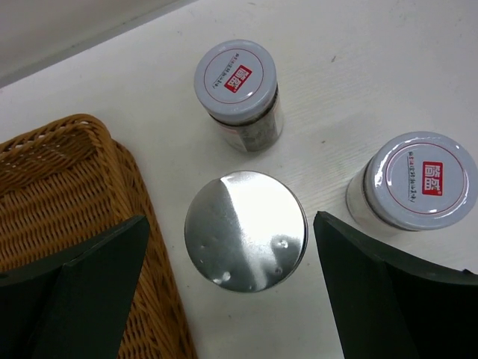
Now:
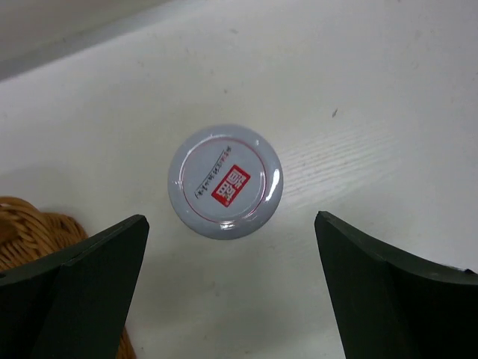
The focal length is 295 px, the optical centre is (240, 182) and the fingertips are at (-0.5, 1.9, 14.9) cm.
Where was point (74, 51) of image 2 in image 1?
[130, 28]
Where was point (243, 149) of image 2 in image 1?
[248, 54]
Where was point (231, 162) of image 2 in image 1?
[238, 63]
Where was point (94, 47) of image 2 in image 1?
[145, 24]
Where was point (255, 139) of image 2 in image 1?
[257, 47]
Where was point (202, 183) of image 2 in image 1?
[217, 78]
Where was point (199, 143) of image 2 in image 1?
[216, 55]
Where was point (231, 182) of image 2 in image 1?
[238, 77]
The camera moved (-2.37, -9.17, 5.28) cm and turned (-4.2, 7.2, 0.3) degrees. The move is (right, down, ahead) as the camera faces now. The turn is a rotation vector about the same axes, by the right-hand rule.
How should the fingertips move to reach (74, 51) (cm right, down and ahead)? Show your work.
Match in image 1: (130, 28)
Lens distortion: small
Without the rotation = (130, 28) rotated by (4.2, -7.2, -0.3) degrees = (78, -10)
Parallax in y = -10 - 51 = -61 px
Pixels from centre = -10 - 182 = -192 px
Depth = (focal length × move down - pixels from centre × move ahead) / parallax = (295 × (-9.17) - (-192) × 5.28) / (-61) = (-2705.15 - (-1013.76)) / (-61) = -1691.39 / (-61) = 27.7 cm
Right of the camera ≈ -15.9 cm
Down from the camera ≈ -12.5 cm
Offset = (right, down, depth) - fingertips = (-15.9, -12.5, 27.7) - (-0.5, 1.9, 14.9) = (-15.4, -14.4, 12.8) cm
Between the fingers? no
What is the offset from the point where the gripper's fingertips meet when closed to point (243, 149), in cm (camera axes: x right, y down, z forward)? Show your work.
Match in image 1: (248, 54)
Lens distortion: small
Without the rotation = (248, 54) rotated by (4.2, -7.2, -0.3) degrees = (210, 27)
Parallax in y = 27 - 149 = -122 px
Pixels from centre = 27 - 182 = -155 px
Depth = (focal length × move down - pixels from centre × move ahead) / parallax = (295 × (-9.17) - (-155) × 5.28) / (-122) = (-2705.15 - (-818.4)) / (-122) = -1886.75 / (-122) = 15.5 cm
Right of the camera = (x - centre x) × depth / focal length = (243 - 240) × 15.5 / 295 = 0.2 cm
Down from the camera = (y - centre y) × depth / focal length = (149 - 182) × 15.5 / 295 = -1.7 cm
Offset = (right, down, depth) - fingertips = (0.2, -1.7, 15.5) - (-0.5, 1.9, 14.9) = (0.7, -3.6, 0.6) cm
Between the fingers? no
